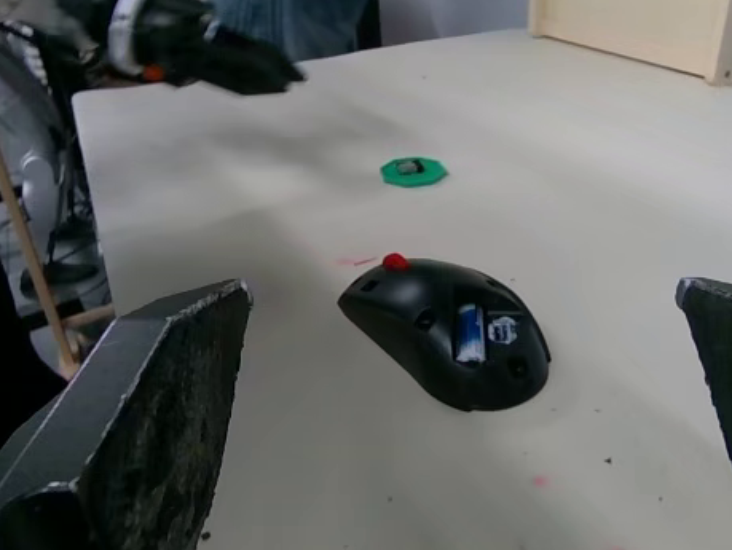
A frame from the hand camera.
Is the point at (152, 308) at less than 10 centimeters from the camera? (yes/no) yes
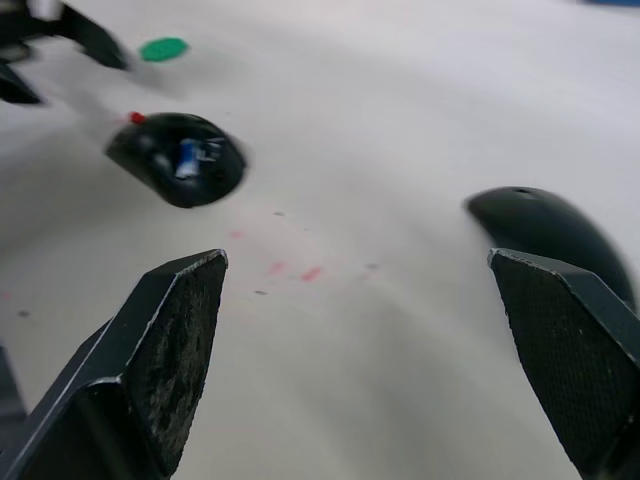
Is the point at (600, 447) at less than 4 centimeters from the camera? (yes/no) no
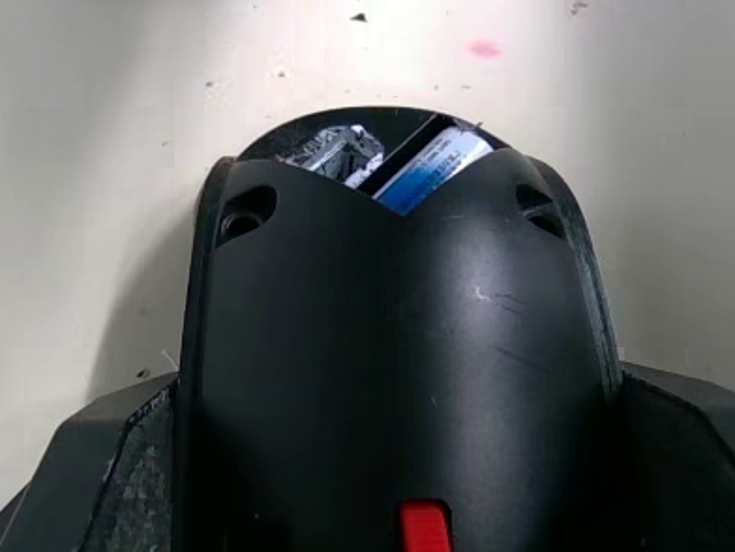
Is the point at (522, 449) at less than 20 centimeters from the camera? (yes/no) yes
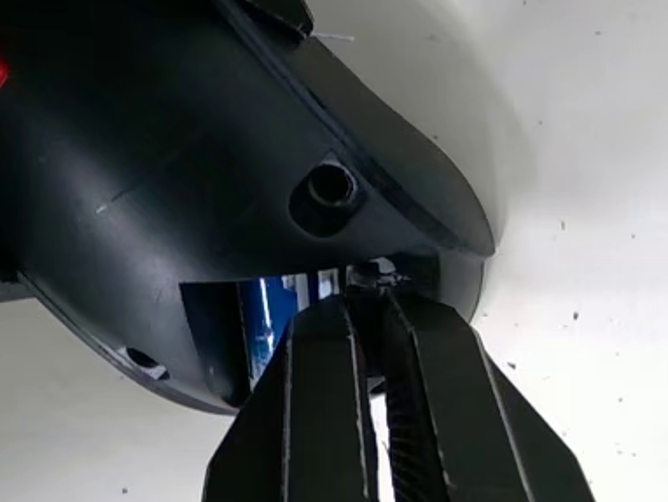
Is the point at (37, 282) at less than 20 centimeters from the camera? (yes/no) yes
